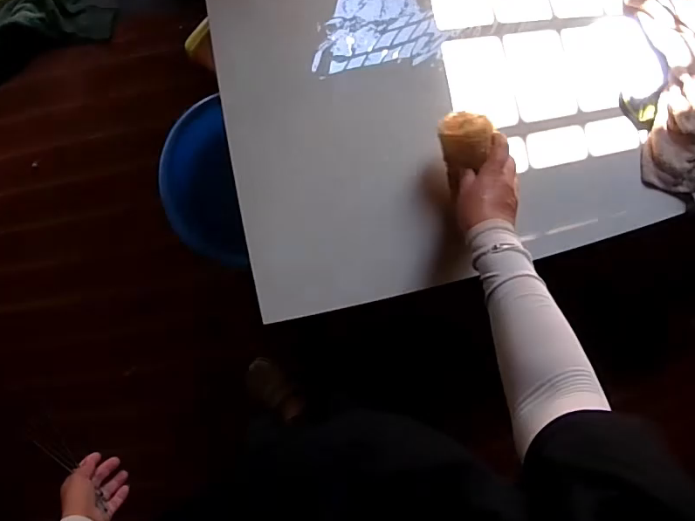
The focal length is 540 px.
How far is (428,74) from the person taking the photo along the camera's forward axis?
2.162 feet

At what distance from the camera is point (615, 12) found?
0.719 meters

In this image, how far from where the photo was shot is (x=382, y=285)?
24.33 inches

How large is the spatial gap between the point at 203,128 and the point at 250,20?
32.5 cm

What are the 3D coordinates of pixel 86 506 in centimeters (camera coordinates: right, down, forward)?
(-29.3, 29.6, 52.1)

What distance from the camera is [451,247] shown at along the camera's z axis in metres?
0.647

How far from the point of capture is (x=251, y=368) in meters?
1.195

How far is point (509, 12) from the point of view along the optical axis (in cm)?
69.4

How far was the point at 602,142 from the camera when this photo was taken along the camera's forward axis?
0.700m

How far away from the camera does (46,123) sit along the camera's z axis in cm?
120.9

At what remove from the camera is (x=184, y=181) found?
3.030 feet

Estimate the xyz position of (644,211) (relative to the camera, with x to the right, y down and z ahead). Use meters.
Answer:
(0.441, -0.059, 0.708)

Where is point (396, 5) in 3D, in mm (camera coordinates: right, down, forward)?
(69, -344, 670)
